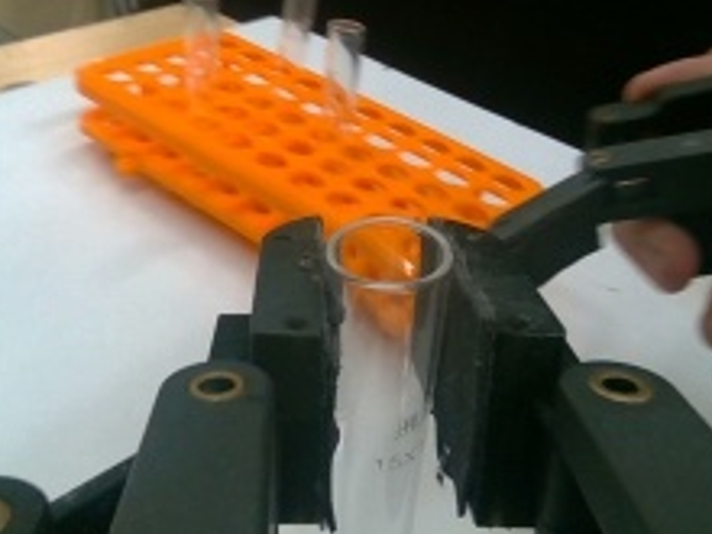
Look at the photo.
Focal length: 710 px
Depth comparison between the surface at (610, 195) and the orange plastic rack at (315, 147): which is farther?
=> The orange plastic rack at (315, 147) lies farther out.
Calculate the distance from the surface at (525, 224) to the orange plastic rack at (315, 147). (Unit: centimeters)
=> I get 19.4 centimeters.
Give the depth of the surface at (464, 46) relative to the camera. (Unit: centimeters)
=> Its depth is about 119.0 centimeters.
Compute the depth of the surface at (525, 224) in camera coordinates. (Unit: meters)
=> About 0.185 meters from the camera.
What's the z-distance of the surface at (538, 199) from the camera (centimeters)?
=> Looks like 19.3 centimeters.
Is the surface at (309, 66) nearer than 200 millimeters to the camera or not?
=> No
